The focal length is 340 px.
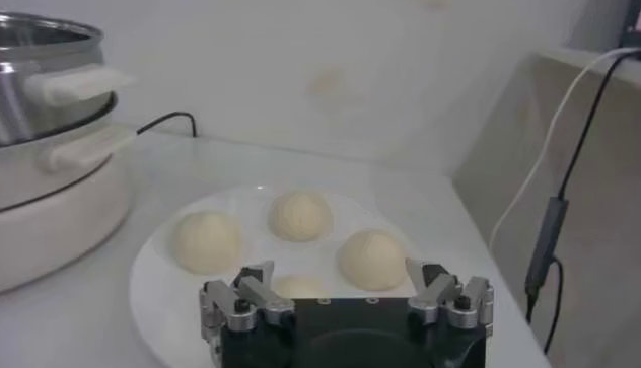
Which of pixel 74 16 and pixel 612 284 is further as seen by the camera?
pixel 612 284

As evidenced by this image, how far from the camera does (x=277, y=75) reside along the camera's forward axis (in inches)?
24.31

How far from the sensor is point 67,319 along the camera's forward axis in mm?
309

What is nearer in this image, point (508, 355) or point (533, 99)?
point (508, 355)

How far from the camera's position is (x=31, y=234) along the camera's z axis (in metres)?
0.319

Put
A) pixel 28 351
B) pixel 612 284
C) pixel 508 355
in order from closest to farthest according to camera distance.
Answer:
pixel 28 351, pixel 508 355, pixel 612 284

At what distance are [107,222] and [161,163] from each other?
0.207 metres

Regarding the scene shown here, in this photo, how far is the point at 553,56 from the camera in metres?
0.516

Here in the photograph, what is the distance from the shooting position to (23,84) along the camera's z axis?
276 millimetres

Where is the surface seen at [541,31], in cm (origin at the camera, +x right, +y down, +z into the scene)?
(37.7, -26.0, 56.5)

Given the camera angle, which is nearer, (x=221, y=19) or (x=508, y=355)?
(x=508, y=355)

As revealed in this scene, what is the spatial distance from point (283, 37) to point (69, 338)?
20.27 inches

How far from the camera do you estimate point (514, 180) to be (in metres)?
0.694

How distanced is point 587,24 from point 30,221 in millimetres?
821

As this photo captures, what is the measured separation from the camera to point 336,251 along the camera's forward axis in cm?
42.9

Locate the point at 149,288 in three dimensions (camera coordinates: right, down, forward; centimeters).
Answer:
(-17.3, 10.6, 33.6)

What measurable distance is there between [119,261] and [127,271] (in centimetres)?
2.0

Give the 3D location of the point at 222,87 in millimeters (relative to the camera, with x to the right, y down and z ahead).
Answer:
(-184, -181, 634)

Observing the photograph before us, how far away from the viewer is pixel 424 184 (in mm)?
642

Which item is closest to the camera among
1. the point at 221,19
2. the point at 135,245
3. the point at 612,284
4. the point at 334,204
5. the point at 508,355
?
the point at 508,355

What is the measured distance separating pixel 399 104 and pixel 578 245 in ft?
1.790

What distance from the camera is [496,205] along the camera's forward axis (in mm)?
722

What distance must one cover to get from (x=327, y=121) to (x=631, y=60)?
44.0 cm
